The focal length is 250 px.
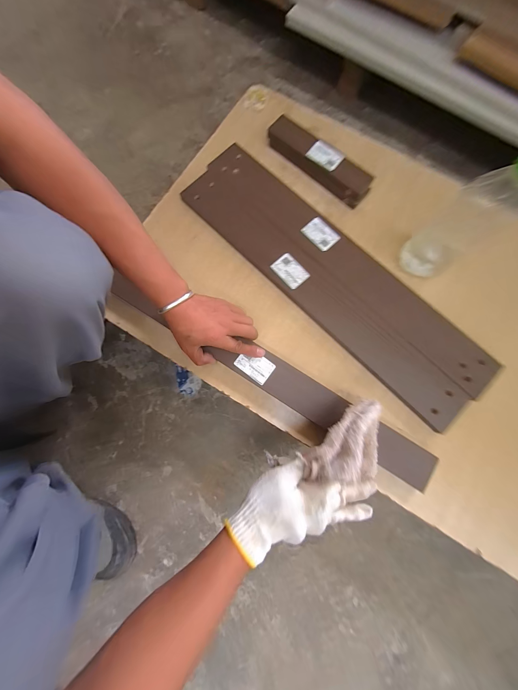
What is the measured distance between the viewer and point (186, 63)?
678mm

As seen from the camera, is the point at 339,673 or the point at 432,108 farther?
the point at 432,108

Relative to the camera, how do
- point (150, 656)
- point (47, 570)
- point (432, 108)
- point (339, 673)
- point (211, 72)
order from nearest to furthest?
point (47, 570) < point (150, 656) < point (339, 673) < point (432, 108) < point (211, 72)

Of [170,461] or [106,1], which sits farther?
[106,1]

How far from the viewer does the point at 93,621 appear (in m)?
0.445

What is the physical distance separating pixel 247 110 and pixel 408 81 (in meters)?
0.377

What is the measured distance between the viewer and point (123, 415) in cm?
53.0

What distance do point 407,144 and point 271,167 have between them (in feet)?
1.468

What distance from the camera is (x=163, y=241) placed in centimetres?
47.3

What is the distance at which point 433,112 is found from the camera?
0.599 metres

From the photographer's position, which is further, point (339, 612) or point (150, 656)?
point (339, 612)

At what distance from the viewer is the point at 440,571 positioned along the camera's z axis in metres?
0.475

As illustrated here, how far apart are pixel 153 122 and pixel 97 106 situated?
0.148 meters

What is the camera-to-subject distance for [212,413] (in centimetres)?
53.1

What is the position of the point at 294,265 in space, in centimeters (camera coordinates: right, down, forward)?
(6.4, -14.4, 45.2)

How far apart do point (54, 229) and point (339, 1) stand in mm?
808

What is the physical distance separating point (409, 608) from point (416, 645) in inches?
2.13

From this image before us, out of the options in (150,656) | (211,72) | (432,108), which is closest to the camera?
(150,656)

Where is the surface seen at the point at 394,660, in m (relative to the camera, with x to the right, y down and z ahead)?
(0.240, 0.555, 0.446)

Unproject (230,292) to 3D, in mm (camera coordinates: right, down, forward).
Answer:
(-54, -97, 464)

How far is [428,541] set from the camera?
19.03 inches

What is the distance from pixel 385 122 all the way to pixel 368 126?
42 millimetres

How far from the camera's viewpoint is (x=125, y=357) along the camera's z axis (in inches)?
21.58
